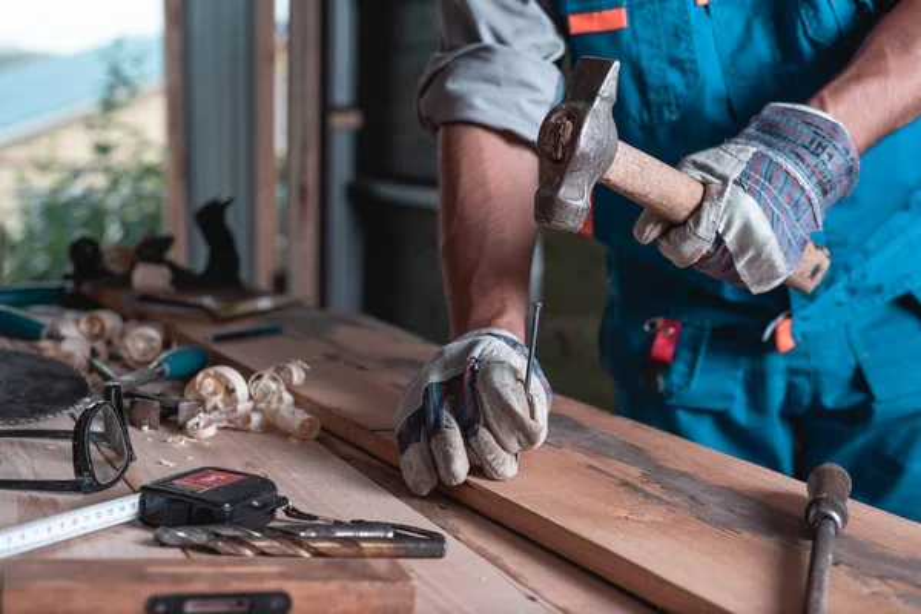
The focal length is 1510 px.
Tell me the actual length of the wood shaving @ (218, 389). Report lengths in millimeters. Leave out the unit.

54

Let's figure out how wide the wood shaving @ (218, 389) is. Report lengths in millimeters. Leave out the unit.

37

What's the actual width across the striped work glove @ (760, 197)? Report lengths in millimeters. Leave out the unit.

100

